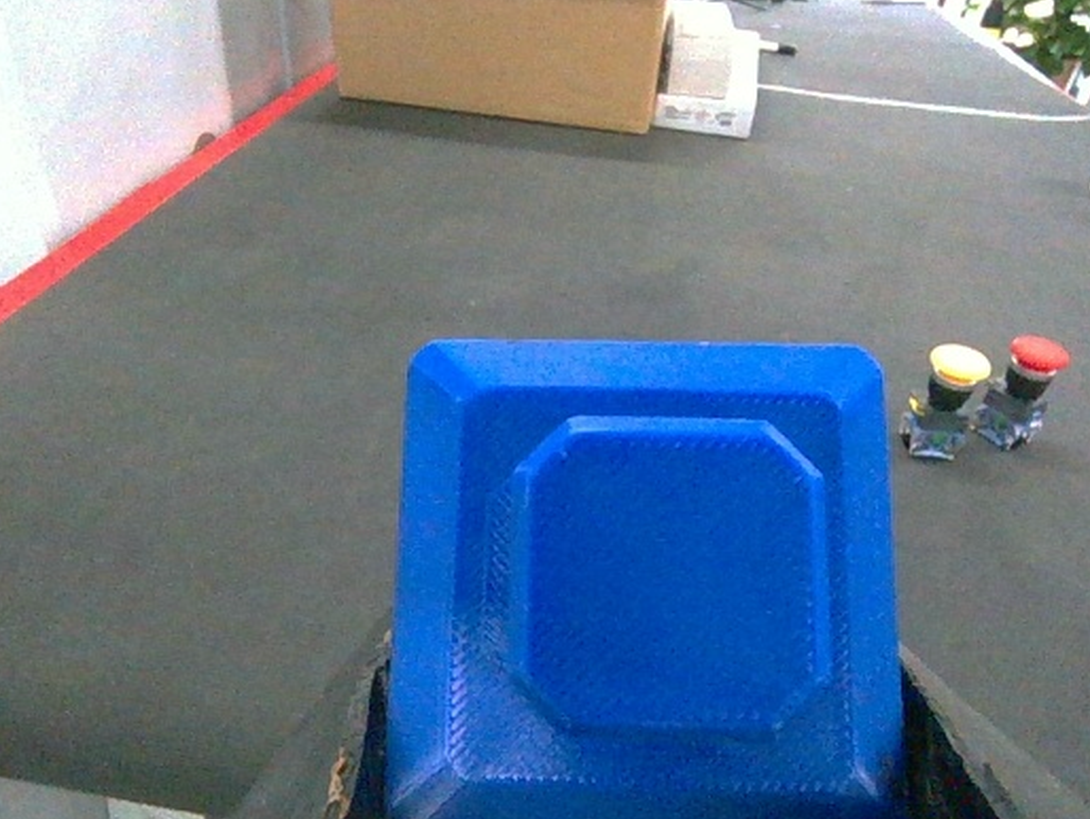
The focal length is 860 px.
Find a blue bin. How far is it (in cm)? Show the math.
Position in the image: (643, 637)
Opposite edges: (397, 593), (893, 600)
Size in the image = sqrt((893 - 397)^2 + (600 - 593)^2) = 496 px
Physical size ≈ 4.4 cm
Depth = focal length * physical size / size in the image = 860 * 4.4 / 496 = 7.6 cm
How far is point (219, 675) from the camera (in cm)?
45.3
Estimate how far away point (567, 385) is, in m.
0.077
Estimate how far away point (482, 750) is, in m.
0.072
